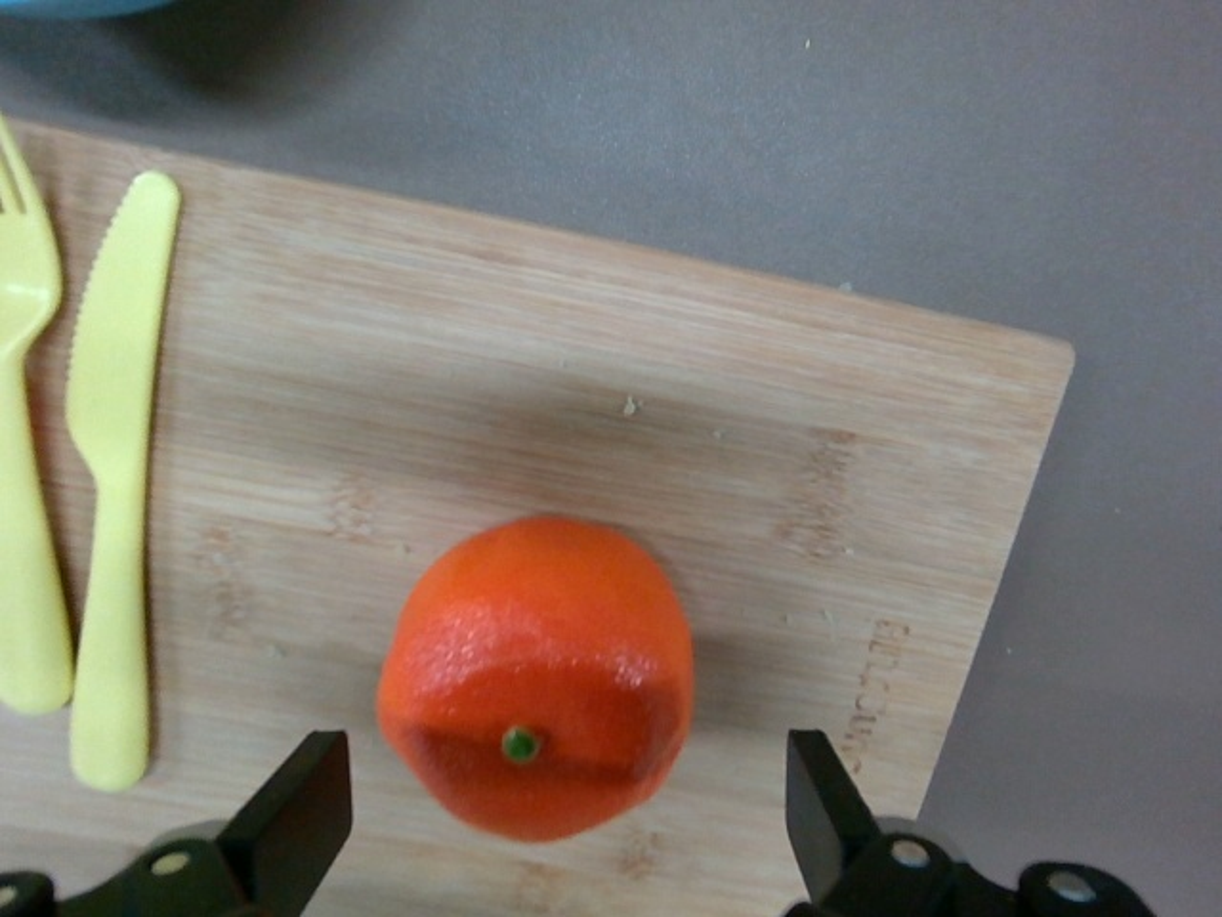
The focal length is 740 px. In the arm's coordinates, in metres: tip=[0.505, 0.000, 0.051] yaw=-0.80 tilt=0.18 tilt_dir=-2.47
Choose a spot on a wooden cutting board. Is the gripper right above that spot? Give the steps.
Wooden cutting board: pixel (396, 377)
Spot straight below the gripper: (570, 746)
Gap right in the picture ≈ -0.047 m
Gap up in the picture ≈ 0.076 m
Picture right, in the arm's axes = (cos(yaw), sin(yaw)) = (cos(-0.80), sin(-0.80)) = (0.697, -0.717)
Picture up, in the arm's axes = (-sin(yaw), cos(yaw)) = (0.717, 0.697)
Move = gap right · picture right + gap up · picture up = -0.047 · (0.697, -0.717) + 0.076 · (0.717, 0.697) = (0.022, 0.087) m
Target = tip + move = (0.505, 0.000) + (0.022, 0.087) = (0.527, 0.087) m
Length of the move = √(0.022² + 0.087²) = 0.090 m
Lined up (within 0.02 m)? 0.090 ≥ 0.02, so no
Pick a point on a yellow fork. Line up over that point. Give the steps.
Yellow fork: pixel (35, 644)
Spot straight below the gripper: (570, 746)
Gap right in the picture ≈ -0.151 m
Gap up in the picture ≈ 0.005 m
Picture right, in the arm's axes = (cos(yaw), sin(yaw)) = (cos(-0.80), sin(-0.80)) = (0.697, -0.717)
Picture up, in the arm's axes = (-sin(yaw), cos(yaw)) = (0.717, 0.697)
Move = gap right · picture right + gap up · picture up = -0.151 · (0.697, -0.717) + 0.005 · (0.717, 0.697) = (-0.102, 0.112) m
Target = tip + move = (0.505, 0.000) + (-0.102, 0.112) = (0.403, 0.112) m
Length of the move = √((-0.102)² + 0.112²) = 0.151 m
Already lined up (within 0.02 m)? 0.151 ≥ 0.02, so no
